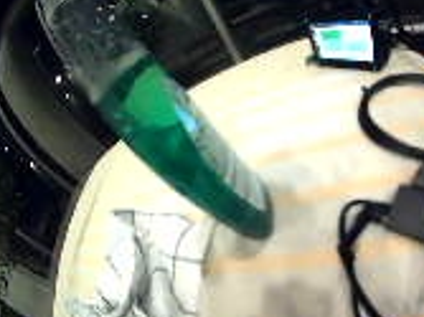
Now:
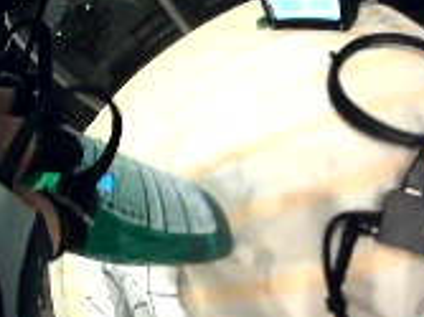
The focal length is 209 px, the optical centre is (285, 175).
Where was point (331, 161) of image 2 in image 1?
[357, 167]
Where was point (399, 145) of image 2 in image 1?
[411, 157]
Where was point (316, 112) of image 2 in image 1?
[345, 131]
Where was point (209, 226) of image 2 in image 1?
[259, 204]
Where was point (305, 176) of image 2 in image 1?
[336, 179]
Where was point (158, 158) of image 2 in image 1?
hidden
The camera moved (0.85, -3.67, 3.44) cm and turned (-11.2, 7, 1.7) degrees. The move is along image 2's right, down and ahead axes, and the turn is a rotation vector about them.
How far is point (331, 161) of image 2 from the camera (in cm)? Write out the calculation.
In image 1: (357, 167)
Lens distortion: small
Without the rotation = (357, 167) rotated by (11.2, -7, -1.7) degrees = (330, 124)
Shift in y = 124 - 161 = -37 px
Pixels from centre = 124 - 175 = -51 px
Depth = (focal length · move down - pixels from centre · move ahead) / shift = (209 · (-3.67) - (-51) · 3.44) / (-37) = (-767.03 - (-175.44)) / (-37) = -591.59 / (-37) = 16.0 cm
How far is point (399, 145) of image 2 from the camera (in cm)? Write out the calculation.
In image 1: (411, 157)
Lens distortion: too large to triangulate
Depth by eye ≈ 15.4 cm
